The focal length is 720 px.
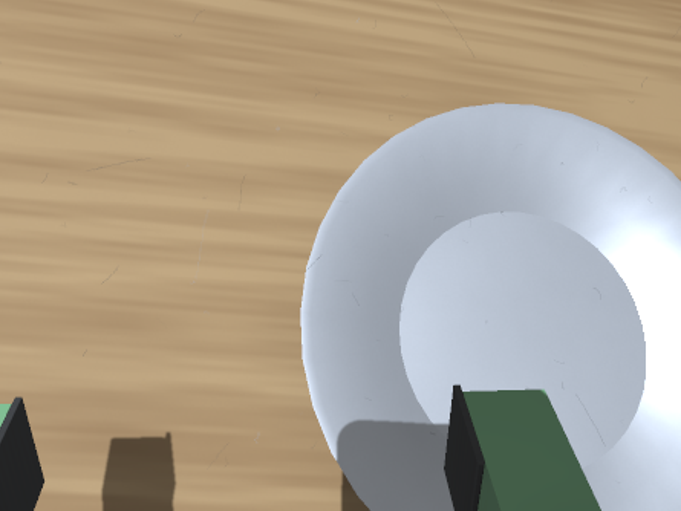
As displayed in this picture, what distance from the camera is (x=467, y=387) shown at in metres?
0.222

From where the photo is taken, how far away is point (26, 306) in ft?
0.661

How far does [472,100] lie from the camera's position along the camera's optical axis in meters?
0.255

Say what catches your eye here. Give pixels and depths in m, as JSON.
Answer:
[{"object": "plate", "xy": [531, 303], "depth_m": 0.235}]

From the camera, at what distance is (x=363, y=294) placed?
0.704ft

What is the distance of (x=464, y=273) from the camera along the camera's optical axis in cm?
23.2

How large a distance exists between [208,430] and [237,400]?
0.039 feet

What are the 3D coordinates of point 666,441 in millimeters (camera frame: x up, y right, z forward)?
(-57, 100, 227)

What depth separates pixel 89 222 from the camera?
212mm

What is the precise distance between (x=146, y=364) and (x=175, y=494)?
3.7 centimetres

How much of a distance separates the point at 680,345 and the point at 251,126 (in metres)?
0.155

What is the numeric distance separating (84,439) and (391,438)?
3.34 inches

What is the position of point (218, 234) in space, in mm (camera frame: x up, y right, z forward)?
(6, -38, 220)

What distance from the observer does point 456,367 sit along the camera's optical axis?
22.3 cm

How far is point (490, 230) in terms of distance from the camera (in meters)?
0.238
